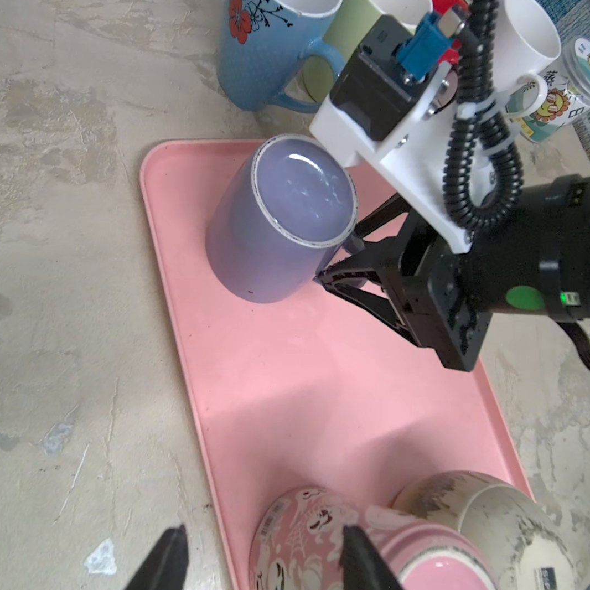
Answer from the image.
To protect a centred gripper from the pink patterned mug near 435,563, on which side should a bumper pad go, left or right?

right

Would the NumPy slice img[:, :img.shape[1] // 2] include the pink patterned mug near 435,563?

no

